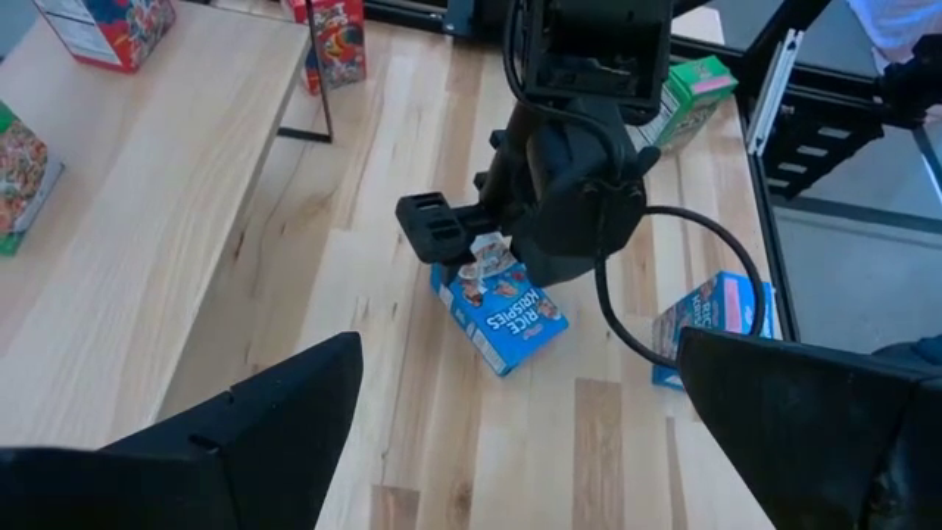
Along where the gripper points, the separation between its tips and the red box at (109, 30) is 262 mm.
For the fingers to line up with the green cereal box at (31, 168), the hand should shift 283 mm to the left.
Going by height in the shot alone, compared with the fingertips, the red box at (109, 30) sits higher.
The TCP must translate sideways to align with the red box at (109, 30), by 262 mm to the left.
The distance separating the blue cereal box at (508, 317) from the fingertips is 324 mm.
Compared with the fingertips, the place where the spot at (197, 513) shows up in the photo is lower.
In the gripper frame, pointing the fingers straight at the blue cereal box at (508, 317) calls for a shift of 18 mm to the right and 132 mm down.
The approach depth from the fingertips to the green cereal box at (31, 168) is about 195 mm.
